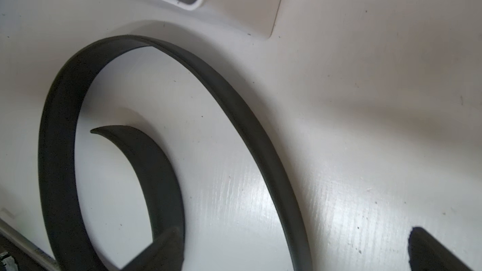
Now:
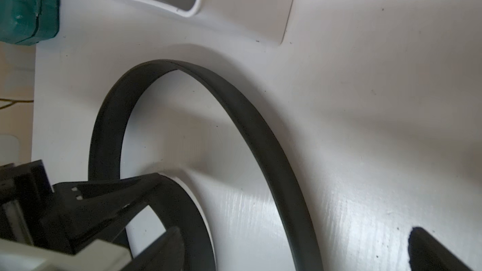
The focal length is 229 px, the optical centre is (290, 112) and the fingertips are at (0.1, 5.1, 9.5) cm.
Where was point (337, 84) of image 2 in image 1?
[324, 77]
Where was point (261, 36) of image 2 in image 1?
[253, 30]
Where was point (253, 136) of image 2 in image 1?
[243, 125]
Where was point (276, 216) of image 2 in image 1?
[263, 199]
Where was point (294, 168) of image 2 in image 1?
[281, 154]
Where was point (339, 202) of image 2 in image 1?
[325, 183]
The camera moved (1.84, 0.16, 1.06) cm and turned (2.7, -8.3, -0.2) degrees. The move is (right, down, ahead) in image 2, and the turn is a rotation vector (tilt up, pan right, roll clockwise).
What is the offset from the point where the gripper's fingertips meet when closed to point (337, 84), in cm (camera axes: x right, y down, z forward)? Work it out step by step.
Same point in image 1: (324, 77)
Lens distortion: small
With the camera's turn undone = (324, 77) rotated by (-2.7, 8.3, 0.2) degrees = (359, 87)
Parallax in x = 359 - 337 = 22 px
Pixels from centre = 359 - 290 = 69 px
Depth = (focal length · move right - pixels from centre · move ahead) / parallax = (229 · 1.84 - 69 · 1.06) / 22 = (421.36 - 73.14) / 22 = 348.22 / 22 = 15.8 cm
Right of the camera = (x - centre x) · depth / focal length = (337 - 290) · 15.8 / 229 = 3.2 cm
Down from the camera = (y - centre y) · depth / focal length = (84 - 112) · 15.8 / 229 = -1.9 cm
Offset = (right, down, depth) - fingertips = (3.2, -1.9, 15.8) - (0.1, 5.1, 9.5) = (3.1, -7.0, 6.3) cm
Between the fingers? no
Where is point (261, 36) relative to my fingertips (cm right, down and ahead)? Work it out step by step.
Same point in image 1: (253, 30)
Lens distortion: small
With the camera's turn undone = (253, 30) rotated by (-2.7, 8.3, 0.2) degrees = (287, 43)
Parallax in x = 287 - 261 = 26 px
Pixels from centre = 287 - 290 = -3 px
Depth = (focal length · move right - pixels from centre · move ahead) / parallax = (229 · 1.84 - (-3) · 1.06) / 26 = (421.36 - (-3.18)) / 26 = 424.54 / 26 = 16.3 cm
Right of the camera ≈ -2.0 cm
Down from the camera ≈ -5.0 cm
Offset = (right, down, depth) - fingertips = (-2.0, -5.0, 16.3) - (0.1, 5.1, 9.5) = (-2.1, -10.1, 6.8) cm
Between the fingers? no
